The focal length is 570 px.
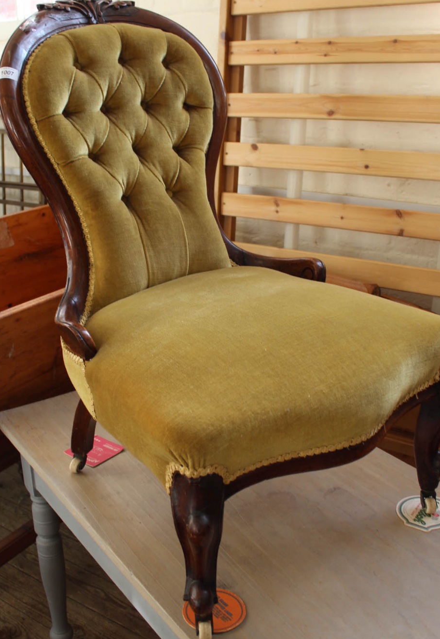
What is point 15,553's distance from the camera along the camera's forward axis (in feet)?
4.06

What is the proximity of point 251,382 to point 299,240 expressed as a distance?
4.00 feet

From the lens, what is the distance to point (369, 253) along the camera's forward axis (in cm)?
171

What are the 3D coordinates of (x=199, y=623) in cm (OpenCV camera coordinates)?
(-2, 36, 67)

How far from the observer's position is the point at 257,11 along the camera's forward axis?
1.56 m

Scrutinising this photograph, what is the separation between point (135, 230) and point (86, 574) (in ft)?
2.85

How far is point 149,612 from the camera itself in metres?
0.77

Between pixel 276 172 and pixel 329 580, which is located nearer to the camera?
pixel 329 580

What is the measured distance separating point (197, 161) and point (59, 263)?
0.87 meters

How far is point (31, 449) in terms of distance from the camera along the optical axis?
107 centimetres

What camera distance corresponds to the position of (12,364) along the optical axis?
46.4 inches

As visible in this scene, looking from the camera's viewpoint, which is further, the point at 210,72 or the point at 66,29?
the point at 210,72

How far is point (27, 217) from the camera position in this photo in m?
1.69

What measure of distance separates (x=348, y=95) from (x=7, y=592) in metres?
1.48

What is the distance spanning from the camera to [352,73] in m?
1.59

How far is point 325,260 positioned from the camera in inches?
63.7

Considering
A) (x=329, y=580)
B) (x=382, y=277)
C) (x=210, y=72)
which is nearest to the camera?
(x=329, y=580)

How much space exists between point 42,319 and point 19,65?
0.52m

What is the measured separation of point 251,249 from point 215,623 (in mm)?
1219

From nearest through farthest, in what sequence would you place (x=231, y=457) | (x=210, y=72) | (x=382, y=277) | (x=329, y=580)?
1. (x=231, y=457)
2. (x=329, y=580)
3. (x=210, y=72)
4. (x=382, y=277)

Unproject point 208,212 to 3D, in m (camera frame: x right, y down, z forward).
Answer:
(-0.02, -0.21, 1.09)

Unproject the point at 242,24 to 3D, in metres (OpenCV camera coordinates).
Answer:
(0.07, -0.86, 1.64)

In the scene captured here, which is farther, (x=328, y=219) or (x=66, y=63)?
(x=328, y=219)
